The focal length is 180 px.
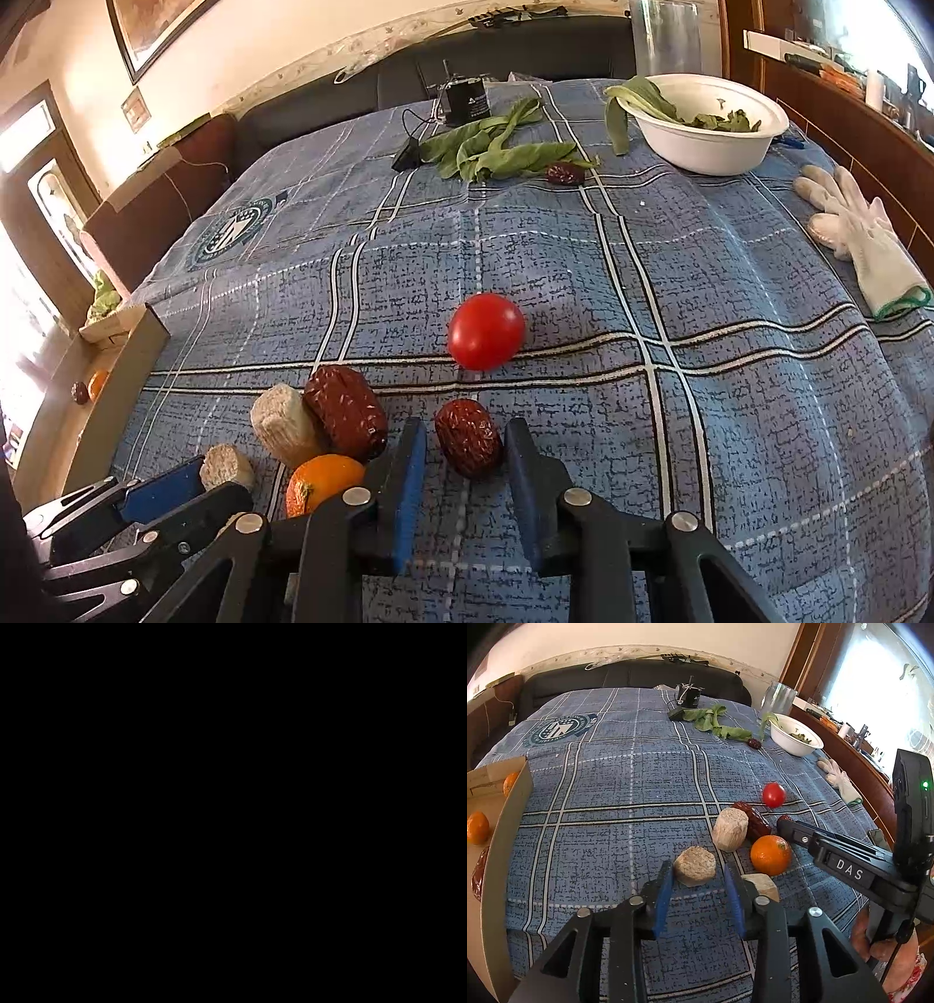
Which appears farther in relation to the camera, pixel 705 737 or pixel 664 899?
pixel 705 737

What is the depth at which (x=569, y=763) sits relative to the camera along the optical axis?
163 mm

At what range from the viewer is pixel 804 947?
0.163ft

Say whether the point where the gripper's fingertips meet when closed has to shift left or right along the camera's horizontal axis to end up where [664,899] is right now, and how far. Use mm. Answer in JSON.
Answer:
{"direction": "left", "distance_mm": 18}

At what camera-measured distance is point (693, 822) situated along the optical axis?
163 mm

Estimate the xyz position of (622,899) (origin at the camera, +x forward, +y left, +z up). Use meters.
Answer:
(0.104, 0.052, -0.054)

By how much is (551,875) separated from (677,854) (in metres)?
0.104

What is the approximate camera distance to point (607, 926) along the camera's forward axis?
0.203 feet

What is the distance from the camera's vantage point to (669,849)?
13.8 cm

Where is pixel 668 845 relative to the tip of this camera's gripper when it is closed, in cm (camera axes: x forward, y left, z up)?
(1.1, 2.4, 1.4)

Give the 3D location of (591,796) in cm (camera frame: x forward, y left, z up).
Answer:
(15.2, 10.5, 2.2)

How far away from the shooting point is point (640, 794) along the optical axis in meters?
0.168

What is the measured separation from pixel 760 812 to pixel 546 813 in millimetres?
226

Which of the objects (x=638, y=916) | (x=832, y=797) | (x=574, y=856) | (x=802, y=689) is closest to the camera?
(x=638, y=916)

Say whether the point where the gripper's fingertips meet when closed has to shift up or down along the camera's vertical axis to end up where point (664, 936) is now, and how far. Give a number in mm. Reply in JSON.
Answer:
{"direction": "down", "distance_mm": 40}

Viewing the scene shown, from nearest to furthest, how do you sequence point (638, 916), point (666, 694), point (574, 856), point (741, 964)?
point (638, 916) < point (741, 964) < point (574, 856) < point (666, 694)

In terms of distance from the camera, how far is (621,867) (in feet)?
0.389

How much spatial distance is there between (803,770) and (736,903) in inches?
12.65

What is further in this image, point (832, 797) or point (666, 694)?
point (666, 694)

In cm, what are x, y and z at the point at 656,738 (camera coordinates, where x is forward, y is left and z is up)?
(24.9, 6.6, 12.4)

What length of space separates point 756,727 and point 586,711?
0.422 meters

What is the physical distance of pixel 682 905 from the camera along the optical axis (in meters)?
0.113

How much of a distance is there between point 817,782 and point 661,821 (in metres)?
0.313

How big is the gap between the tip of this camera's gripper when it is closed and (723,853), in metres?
0.028

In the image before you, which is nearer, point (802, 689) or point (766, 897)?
point (766, 897)

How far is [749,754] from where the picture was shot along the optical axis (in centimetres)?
24.7

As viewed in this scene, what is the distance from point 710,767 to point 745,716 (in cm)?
36.5
